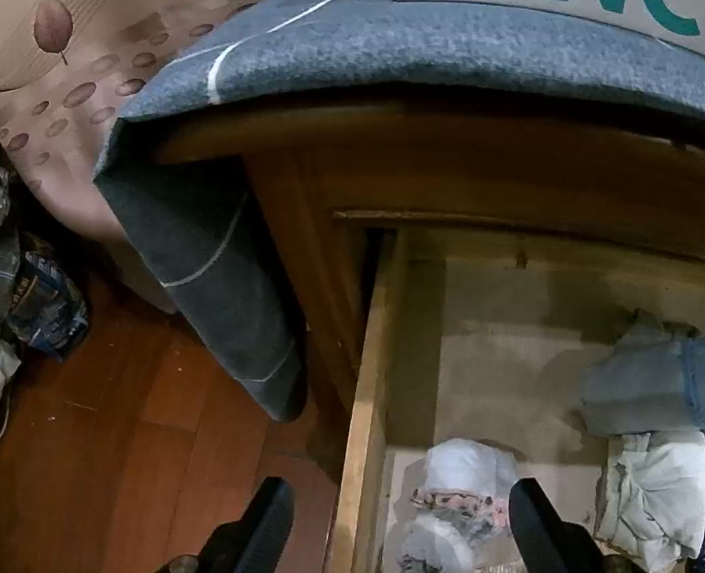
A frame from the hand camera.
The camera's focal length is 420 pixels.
Prompt: For my depth test, please say which of the grey-blue cloth at 407,54 and the open wooden drawer at 363,445 is the farther object.
Response: The open wooden drawer.

Prompt: Relative to the camera, is the light blue roll at 655,387 farther off than the surface at 327,84?
Response: Yes.

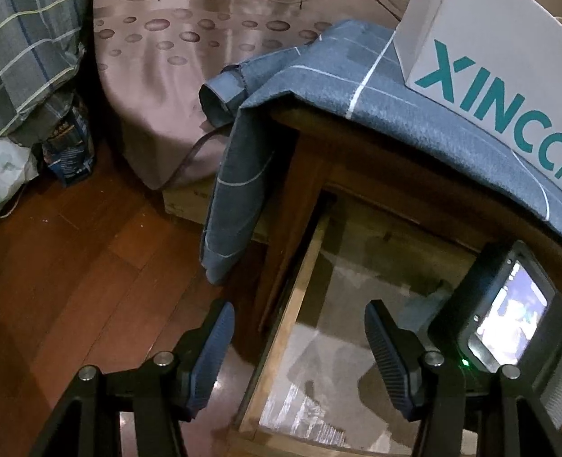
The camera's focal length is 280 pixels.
Prompt: For my depth test, please say which of the grey-blue cloth at 303,98 and the pink patterned cover at 195,36 is the farther object.
Response: The pink patterned cover.

Prompt: Relative to the camera, is the wooden floor at 77,260 farther off than the white XINCCI shoe box at 518,98?
Response: Yes.

